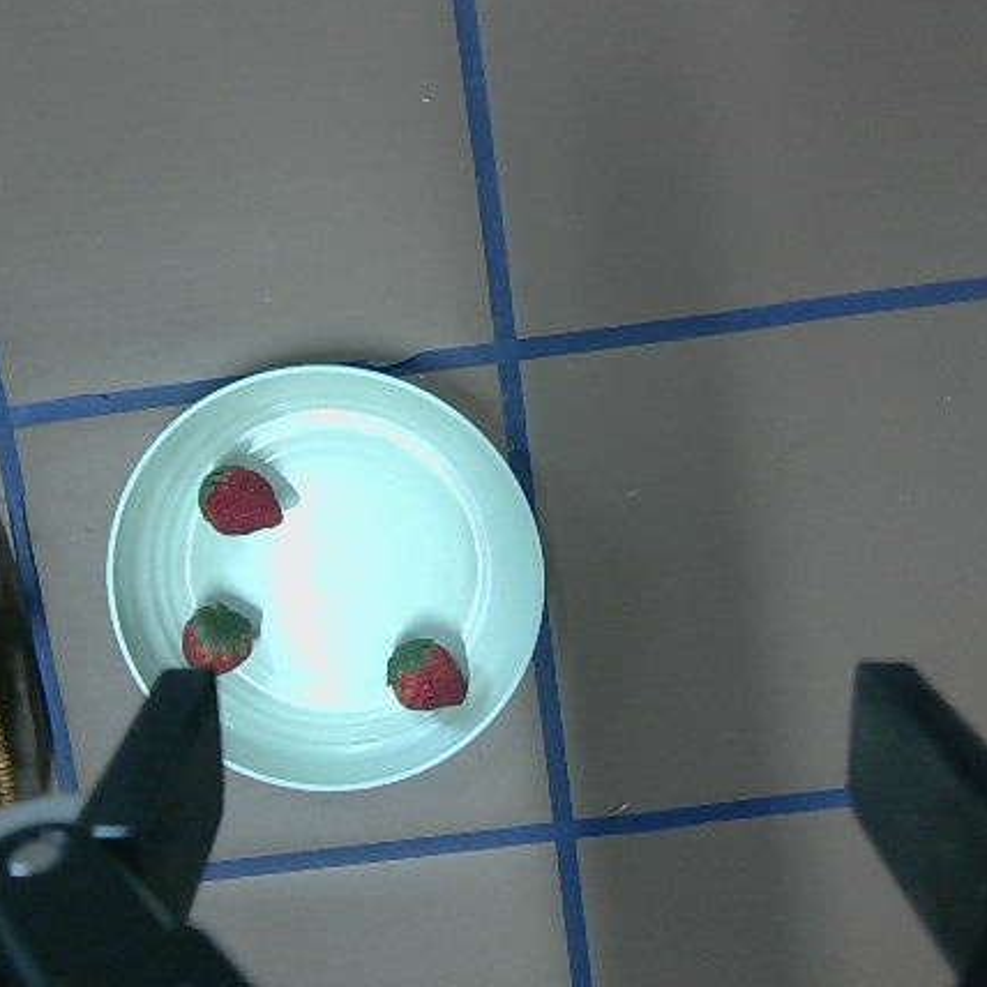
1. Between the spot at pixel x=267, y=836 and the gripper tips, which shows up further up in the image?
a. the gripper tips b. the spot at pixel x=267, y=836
a. the gripper tips
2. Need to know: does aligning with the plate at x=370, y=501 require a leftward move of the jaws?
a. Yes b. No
a. Yes
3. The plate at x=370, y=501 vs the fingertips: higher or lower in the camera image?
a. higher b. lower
a. higher
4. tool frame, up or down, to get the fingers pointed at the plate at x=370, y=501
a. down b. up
a. down
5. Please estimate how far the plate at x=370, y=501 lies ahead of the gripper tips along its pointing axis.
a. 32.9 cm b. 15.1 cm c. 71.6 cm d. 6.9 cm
a. 32.9 cm
